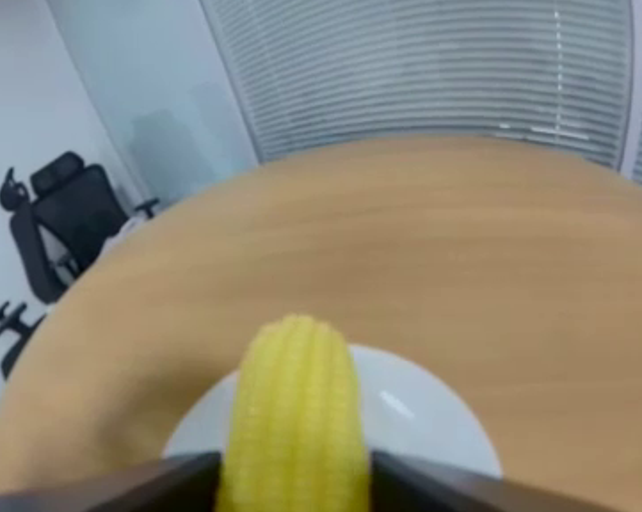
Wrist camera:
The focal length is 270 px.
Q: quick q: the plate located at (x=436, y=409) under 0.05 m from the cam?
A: No
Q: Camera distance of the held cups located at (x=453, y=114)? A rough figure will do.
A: I can't see the held cups here.
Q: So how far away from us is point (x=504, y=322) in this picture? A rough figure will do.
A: 0.14 m
